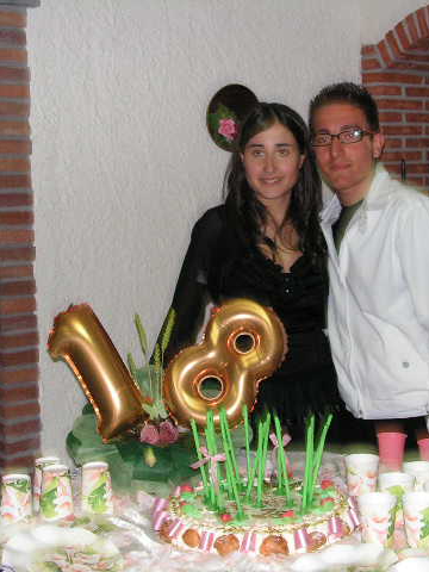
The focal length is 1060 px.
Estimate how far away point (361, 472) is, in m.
2.198
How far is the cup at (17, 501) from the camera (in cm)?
215.8
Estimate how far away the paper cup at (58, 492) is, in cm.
220.0
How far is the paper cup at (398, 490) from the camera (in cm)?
208.3
